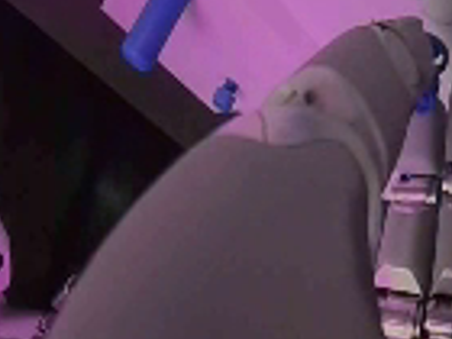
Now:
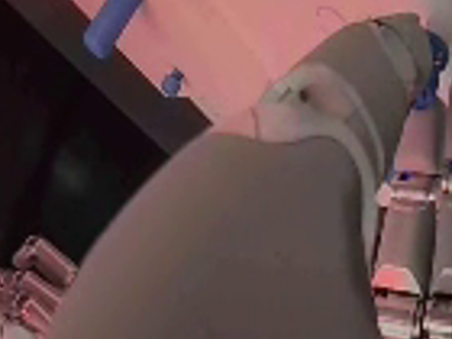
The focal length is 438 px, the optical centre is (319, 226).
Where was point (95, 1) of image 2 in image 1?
[132, 9]
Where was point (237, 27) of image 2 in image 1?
[307, 22]
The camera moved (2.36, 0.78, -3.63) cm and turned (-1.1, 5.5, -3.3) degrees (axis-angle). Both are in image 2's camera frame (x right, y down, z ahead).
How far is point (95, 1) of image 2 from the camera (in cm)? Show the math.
In image 1: (132, 9)
Lens distortion: too large to triangulate
Depth ≈ 25.5 cm
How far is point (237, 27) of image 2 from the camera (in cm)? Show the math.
In image 1: (307, 22)
Lens distortion: too large to triangulate
Depth ≈ 21.0 cm
